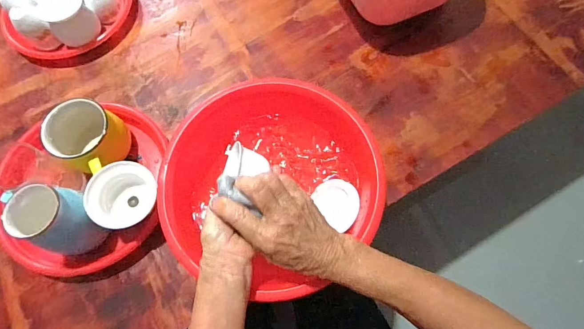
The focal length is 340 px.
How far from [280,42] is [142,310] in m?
0.470

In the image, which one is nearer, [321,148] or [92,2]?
[321,148]

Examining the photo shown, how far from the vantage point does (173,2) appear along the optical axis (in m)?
0.631

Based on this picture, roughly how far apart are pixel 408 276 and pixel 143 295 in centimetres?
35.2

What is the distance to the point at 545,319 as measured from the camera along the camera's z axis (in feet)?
4.295

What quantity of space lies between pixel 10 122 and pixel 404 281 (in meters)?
0.643

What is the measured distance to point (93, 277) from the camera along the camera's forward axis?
0.471m

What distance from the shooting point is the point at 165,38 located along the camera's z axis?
607mm

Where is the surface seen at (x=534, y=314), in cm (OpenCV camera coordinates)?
(96.9, 60.1, 135.0)

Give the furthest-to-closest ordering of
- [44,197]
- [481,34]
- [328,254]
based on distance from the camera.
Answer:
[481,34], [44,197], [328,254]

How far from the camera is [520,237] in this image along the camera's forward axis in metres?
1.361

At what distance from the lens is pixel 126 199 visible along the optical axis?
1.576ft

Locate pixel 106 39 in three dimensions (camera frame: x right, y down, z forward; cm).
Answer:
(-33.0, -22.2, 60.3)

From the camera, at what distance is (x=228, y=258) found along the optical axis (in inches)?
13.76

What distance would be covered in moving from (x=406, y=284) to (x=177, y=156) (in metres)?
0.310

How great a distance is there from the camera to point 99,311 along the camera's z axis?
1.513 feet

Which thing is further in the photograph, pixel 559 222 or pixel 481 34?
pixel 559 222

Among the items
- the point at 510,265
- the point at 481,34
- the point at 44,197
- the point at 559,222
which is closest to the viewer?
the point at 44,197

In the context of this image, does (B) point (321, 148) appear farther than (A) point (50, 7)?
No

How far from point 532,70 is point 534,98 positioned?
5.2cm

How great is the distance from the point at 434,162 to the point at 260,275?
0.305 metres

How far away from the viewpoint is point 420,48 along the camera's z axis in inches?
22.78

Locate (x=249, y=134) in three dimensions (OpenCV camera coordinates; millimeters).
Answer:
(-63, -45, 504)
